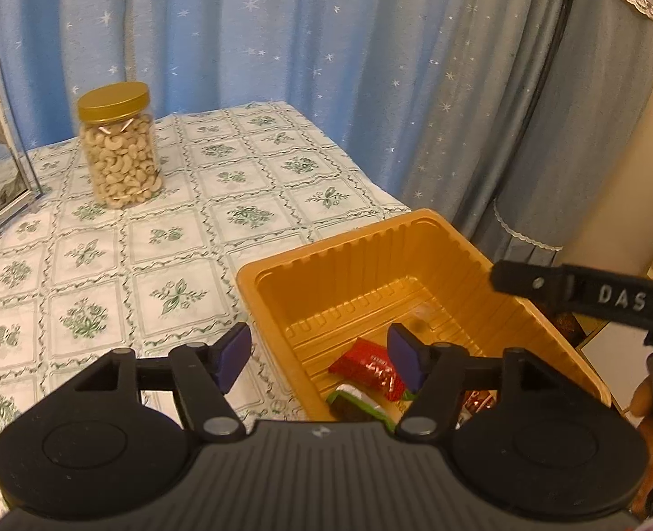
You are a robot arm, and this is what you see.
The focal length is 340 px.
[request] Check the photo: how much farther is the flowered tablecloth seen at (171, 242) than the red snack packet seen at (369, 368)? In centimeters, please. Round it. Number only.
[reply] 9
[request] Check the photo: how much farther is the cashew jar seen at (118, 146) than the green-wrapped snack seen at (355, 402)? In centimeters, please. Round it. Number only.
[reply] 10
[request] Check the photo: how much farther is pixel (414, 305) than the orange plastic tray seen at (329, 242)? In centimeters, please. Round it. Number only.
[reply] 5
